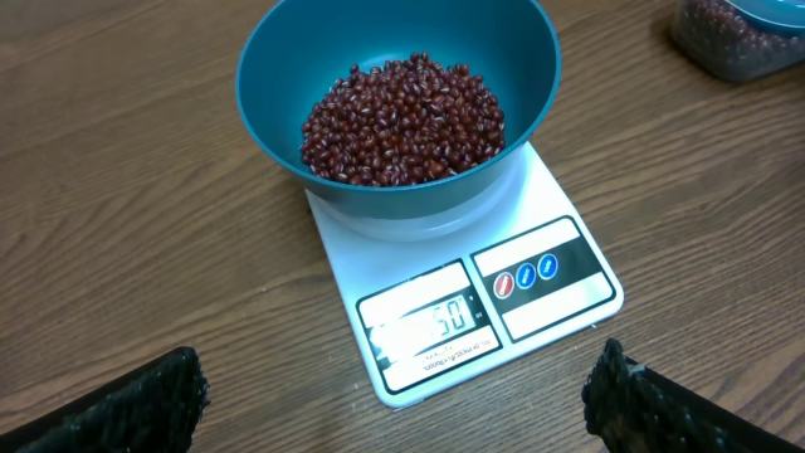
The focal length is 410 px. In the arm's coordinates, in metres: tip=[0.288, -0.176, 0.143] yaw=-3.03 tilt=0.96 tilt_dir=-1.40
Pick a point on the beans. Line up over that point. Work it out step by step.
Beans: pixel (403, 120)
Going straight down, the gripper lands at: (422, 417)
Offset right in the image ≈ -0.008 m
Offset up in the image ≈ 0.161 m
Image right, in the arm's axes = (cos(yaw), sin(yaw)) = (cos(-3.03), sin(-3.03)) = (-0.994, -0.111)
Image up, in the arm's axes = (-sin(yaw), cos(yaw)) = (0.111, -0.994)
Move = offset right × image right + offset up × image up = -0.008 × (-0.994, -0.111) + 0.161 × (0.111, -0.994) = (0.026, -0.159) m
Target = tip + move = (0.288, -0.176) + (0.026, -0.159) = (0.314, -0.335) m
Length of the move = √(0.026² + (-0.159)²) = 0.161 m
Lined up already (within 0.02 m)? 0.161 ≥ 0.02, so no
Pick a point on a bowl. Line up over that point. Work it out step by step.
Bowl: pixel (287, 57)
Going straight down, the gripper lands at: (422, 417)
Offset right in the image ≈ -0.077 m
Offset up in the image ≈ 0.194 m
Image right, in the arm's axes = (cos(yaw), sin(yaw)) = (cos(-3.03), sin(-3.03)) = (-0.994, -0.111)
Image up, in the arm's axes = (-sin(yaw), cos(yaw)) = (0.111, -0.994)
Move = offset right × image right + offset up × image up = -0.077 × (-0.994, -0.111) + 0.194 × (0.111, -0.994) = (0.098, -0.184) m
Target = tip + move = (0.288, -0.176) + (0.098, -0.184) = (0.386, -0.360) m
Length of the move = √(0.098² + (-0.184)²) = 0.208 m
Lined up already (within 0.02 m)? 0.208 ≥ 0.02, so no
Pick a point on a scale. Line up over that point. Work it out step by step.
Scale: pixel (560, 272)
Going straight down, the gripper lands at: (422, 417)
Offset right in the image ≈ 0.082 m
Offset up in the image ≈ 0.075 m
Image right, in the arm's axes = (cos(yaw), sin(yaw)) = (cos(-3.03), sin(-3.03)) = (-0.994, -0.111)
Image up, in the arm's axes = (-sin(yaw), cos(yaw)) = (0.111, -0.994)
Move = offset right × image right + offset up × image up = 0.082 × (-0.994, -0.111) + 0.075 × (0.111, -0.994) = (-0.073, -0.084) m
Target = tip + move = (0.288, -0.176) + (-0.073, -0.084) = (0.215, -0.260) m
Length of the move = √((-0.073)² + (-0.084)²) = 0.111 m
Lined up already (within 0.02 m)? 0.111 ≥ 0.02, so no
